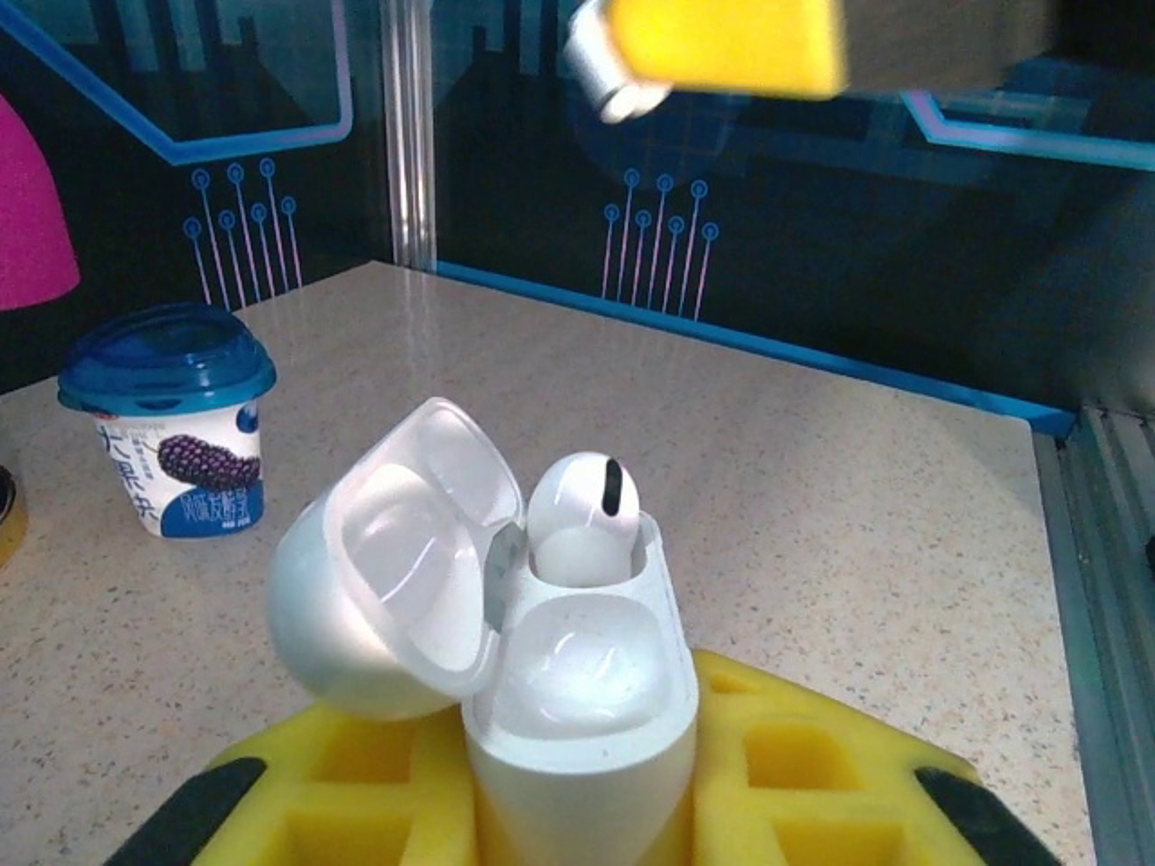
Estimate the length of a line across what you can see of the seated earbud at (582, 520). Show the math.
Actual span ≈ 1.4 cm
Edges: (527, 520), (639, 520)
Apparent span = 639 - 527 = 112 px
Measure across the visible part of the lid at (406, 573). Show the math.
Actual span ≈ 2.1 cm
Edges: (330, 491), (493, 667)
Apparent span = √((493 - 330)² + (667 - 491)²) = 240 px
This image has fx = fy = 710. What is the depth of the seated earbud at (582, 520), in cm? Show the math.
Depth = focal length · actual span / apparent span = 710 · 1.4 / 112 = 8.9 cm
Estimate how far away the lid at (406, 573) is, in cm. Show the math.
Depth = focal length · actual span / apparent span = 710 · 2.1 / 240 = 6.2 cm
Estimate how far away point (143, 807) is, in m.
0.263
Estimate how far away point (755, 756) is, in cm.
6.7
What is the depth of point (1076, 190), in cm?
56.1
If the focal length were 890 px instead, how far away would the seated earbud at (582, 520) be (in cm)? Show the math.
Depth = focal length · actual span / apparent span = 890 · 1.4 / 112 = 11.1 cm
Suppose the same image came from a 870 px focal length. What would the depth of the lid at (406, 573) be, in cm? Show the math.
Depth = focal length · actual span / apparent span = 870 · 2.1 / 240 = 7.6 cm
